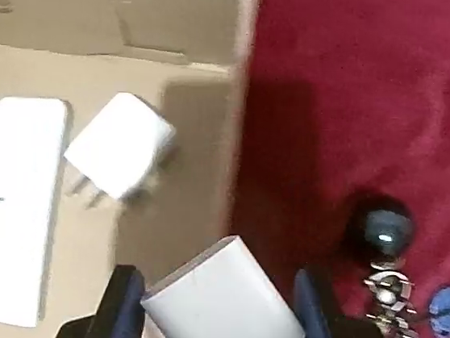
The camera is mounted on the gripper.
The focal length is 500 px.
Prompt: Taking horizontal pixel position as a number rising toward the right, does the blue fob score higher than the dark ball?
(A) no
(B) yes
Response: (B) yes

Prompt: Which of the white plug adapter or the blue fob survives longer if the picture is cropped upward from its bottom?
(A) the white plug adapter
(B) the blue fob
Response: (A) the white plug adapter

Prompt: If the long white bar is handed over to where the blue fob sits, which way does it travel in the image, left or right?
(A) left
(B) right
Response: (B) right

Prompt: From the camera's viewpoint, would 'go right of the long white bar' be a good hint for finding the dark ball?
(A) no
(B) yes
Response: (B) yes

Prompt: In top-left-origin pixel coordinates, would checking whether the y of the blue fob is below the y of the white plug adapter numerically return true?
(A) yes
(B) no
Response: (B) no

